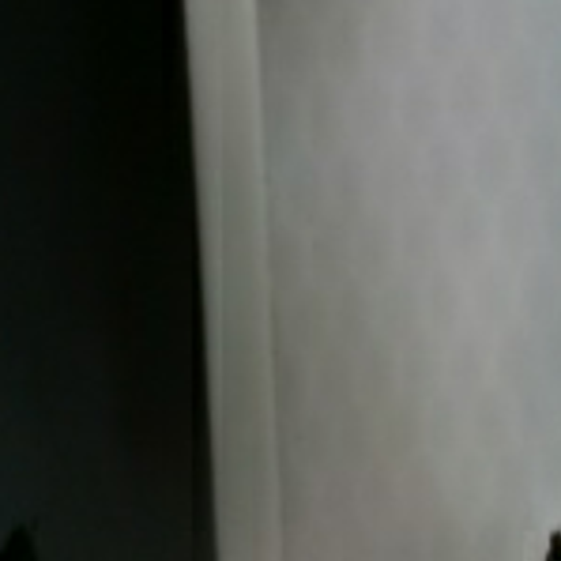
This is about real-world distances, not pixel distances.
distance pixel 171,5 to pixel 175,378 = 36 millimeters
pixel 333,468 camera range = 107 millimeters
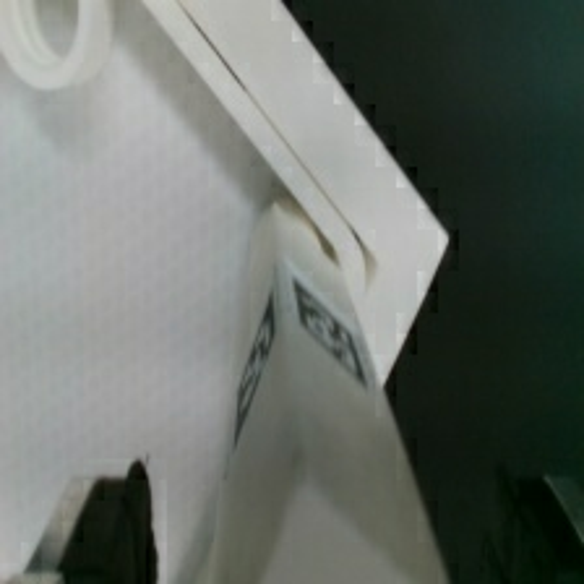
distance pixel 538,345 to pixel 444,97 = 89 millimeters
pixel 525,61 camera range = 183 millimeters
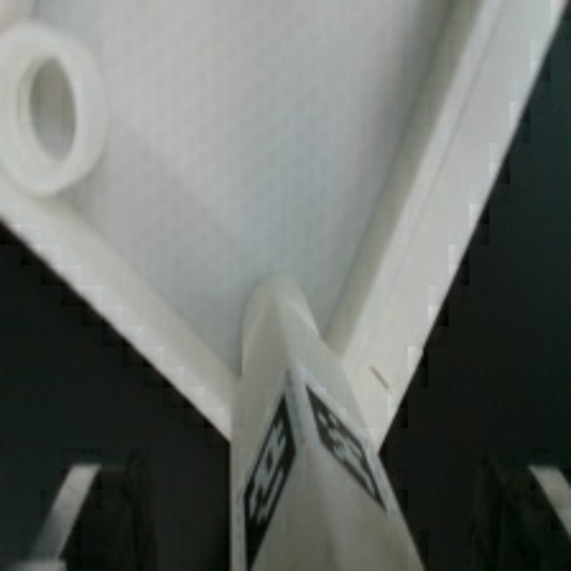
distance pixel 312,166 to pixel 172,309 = 72 millimeters
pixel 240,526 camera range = 108 millimeters
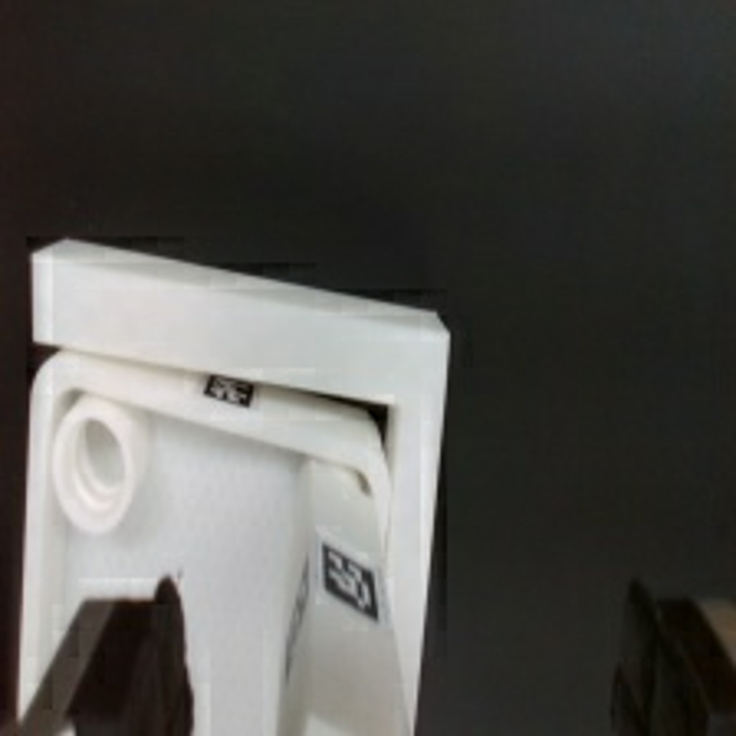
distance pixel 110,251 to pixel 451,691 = 212 millimeters
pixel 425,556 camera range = 242 millimeters
